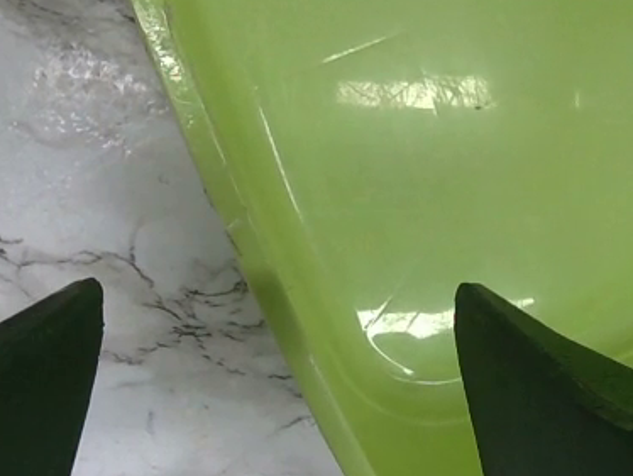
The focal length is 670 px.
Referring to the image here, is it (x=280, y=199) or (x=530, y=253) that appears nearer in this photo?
(x=280, y=199)

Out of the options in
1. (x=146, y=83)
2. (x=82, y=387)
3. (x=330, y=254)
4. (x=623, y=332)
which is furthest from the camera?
(x=623, y=332)

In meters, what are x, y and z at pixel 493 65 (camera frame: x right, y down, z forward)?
(0.073, -0.072, 0.273)

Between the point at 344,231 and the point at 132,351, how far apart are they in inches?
3.78

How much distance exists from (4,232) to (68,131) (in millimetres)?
44

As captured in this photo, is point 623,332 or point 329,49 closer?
point 329,49

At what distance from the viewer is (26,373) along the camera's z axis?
10.8 cm

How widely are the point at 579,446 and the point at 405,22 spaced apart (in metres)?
0.211

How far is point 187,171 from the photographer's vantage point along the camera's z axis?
0.253 m

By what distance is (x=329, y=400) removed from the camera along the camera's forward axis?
19.3cm

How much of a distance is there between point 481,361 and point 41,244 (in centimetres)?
17.9

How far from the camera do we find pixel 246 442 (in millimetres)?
275

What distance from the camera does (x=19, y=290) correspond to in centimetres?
24.6

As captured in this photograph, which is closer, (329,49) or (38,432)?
(38,432)

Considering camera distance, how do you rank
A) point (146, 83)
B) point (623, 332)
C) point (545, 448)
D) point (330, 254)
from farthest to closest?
point (623, 332), point (330, 254), point (146, 83), point (545, 448)

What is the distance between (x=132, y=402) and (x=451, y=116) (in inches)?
6.77

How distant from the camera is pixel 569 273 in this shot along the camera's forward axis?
29.6cm

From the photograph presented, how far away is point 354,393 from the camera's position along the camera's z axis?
277 mm

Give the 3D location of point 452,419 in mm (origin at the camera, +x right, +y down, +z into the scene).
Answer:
(57, 76, 283)

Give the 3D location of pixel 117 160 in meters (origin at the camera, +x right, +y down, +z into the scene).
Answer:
(-0.075, -0.029, 0.247)

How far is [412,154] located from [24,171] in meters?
0.150

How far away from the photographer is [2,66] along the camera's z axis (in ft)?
0.763

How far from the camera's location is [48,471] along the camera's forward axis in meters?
0.118
